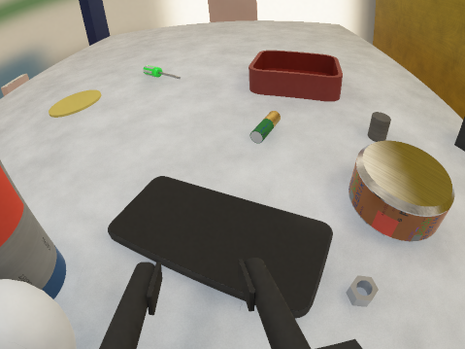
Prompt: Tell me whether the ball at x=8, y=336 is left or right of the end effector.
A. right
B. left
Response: B.

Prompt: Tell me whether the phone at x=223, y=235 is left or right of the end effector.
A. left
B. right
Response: B.

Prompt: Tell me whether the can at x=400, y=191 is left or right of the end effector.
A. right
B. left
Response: A.

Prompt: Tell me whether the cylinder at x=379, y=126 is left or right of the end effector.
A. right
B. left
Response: A.

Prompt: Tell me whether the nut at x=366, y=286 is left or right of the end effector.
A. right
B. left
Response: A.

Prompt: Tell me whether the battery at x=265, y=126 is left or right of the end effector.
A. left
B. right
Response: B.

